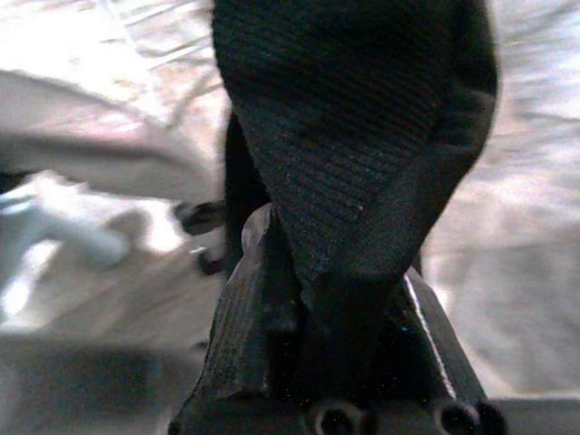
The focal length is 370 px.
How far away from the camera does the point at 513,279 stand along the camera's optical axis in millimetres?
827

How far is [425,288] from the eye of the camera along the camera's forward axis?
7.1cm

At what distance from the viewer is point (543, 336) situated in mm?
802

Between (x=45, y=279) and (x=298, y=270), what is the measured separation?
1.095 metres

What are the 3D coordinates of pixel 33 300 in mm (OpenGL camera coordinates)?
(-652, -222, -922)

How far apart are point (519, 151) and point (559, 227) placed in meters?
0.200

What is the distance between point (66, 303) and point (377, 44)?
105.7 centimetres

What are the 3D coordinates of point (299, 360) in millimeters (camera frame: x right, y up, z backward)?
(1, -24, -60)

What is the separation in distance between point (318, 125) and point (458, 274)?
2.867ft

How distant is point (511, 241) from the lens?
2.763 feet

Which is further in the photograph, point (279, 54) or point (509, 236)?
point (509, 236)

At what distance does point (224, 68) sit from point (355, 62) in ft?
0.073

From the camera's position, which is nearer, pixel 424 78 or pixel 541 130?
pixel 424 78

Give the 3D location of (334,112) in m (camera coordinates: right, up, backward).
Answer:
(0.007, 0.016, -0.058)

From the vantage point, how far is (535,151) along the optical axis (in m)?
0.886

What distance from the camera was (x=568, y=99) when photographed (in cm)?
91.8

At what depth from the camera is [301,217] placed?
0.059 meters

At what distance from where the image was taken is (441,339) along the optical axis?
62 millimetres

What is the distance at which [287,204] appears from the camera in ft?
0.199

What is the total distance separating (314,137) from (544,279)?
97.1cm
